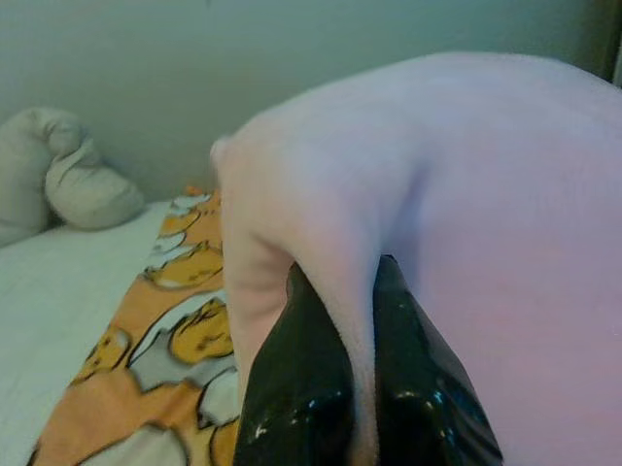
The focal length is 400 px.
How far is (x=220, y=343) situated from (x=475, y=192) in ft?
1.50

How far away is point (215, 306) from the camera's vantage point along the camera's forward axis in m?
0.60

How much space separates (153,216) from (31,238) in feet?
0.95

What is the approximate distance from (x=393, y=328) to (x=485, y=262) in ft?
0.18

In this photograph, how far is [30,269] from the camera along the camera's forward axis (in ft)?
2.64

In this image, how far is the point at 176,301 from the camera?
62.1cm

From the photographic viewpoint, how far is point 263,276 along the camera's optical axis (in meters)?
0.10

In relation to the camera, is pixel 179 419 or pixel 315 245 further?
pixel 179 419

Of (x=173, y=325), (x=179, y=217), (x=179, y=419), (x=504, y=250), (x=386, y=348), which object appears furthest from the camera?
(x=179, y=217)

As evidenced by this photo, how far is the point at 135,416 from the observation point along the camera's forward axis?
1.356ft

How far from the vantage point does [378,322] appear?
0.07 m

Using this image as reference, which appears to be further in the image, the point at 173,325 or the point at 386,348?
the point at 173,325

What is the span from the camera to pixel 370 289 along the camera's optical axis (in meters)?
0.07

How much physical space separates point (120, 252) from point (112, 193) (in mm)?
211

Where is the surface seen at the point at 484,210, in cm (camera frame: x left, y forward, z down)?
(-4.9, 11.5, -0.7)

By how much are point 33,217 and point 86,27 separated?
18.69 inches

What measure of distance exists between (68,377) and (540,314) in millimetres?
551

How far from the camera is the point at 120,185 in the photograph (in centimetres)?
99.2

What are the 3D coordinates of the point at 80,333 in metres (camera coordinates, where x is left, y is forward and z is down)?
(0.341, 0.574, 0.144)

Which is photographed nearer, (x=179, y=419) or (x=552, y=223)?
(x=552, y=223)

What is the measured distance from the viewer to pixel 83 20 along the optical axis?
3.074ft

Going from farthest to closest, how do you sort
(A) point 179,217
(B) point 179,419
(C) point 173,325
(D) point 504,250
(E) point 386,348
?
(A) point 179,217
(C) point 173,325
(B) point 179,419
(D) point 504,250
(E) point 386,348

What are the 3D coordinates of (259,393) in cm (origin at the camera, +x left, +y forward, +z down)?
(0.8, 5.9, 2.4)
